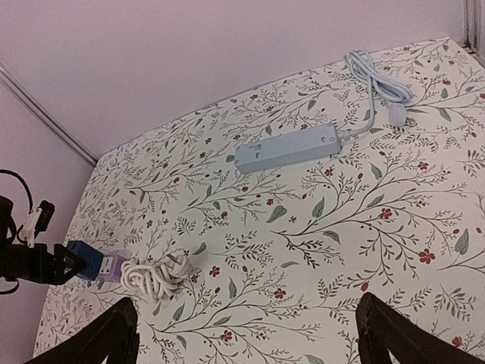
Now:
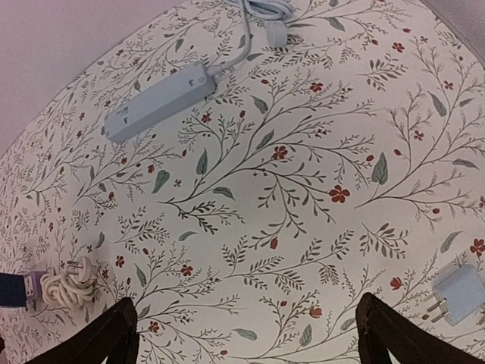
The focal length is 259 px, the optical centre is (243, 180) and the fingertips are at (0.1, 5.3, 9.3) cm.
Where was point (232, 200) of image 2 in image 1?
[338, 244]
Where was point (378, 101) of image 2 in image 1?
[470, 185]
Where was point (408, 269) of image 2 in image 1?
[469, 331]
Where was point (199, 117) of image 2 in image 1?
[323, 170]
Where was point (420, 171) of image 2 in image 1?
out of view
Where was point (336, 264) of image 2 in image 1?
[412, 314]
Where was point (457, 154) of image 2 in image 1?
out of view
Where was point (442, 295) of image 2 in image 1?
out of view
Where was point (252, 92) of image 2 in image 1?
[371, 160]
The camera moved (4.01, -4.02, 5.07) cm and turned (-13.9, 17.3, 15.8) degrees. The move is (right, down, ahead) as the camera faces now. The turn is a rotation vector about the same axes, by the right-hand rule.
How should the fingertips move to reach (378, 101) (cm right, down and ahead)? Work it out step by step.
Same point in image 1: (470, 185)
Lens distortion: too large to triangulate
Depth by eye ≈ 24.9 cm
Right of the camera ≈ 14.8 cm
Down from the camera ≈ -8.7 cm
Offset = (right, down, depth) − fingertips = (14.8, -8.7, 24.9) − (0.1, 5.3, 9.3) = (14.7, -14.0, 15.6) cm
Is that point where the fingertips would close? no
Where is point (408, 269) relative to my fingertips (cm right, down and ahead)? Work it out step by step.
Same point in image 1: (469, 331)
Lens distortion: too large to triangulate
Depth by eye ≈ 19.9 cm
Right of the camera ≈ 15.4 cm
Down from the camera ≈ 8.3 cm
Offset = (right, down, depth) − fingertips = (15.4, 8.3, 19.9) − (0.1, 5.3, 9.3) = (15.3, 3.0, 10.6) cm
Is that point where the fingertips would close? no
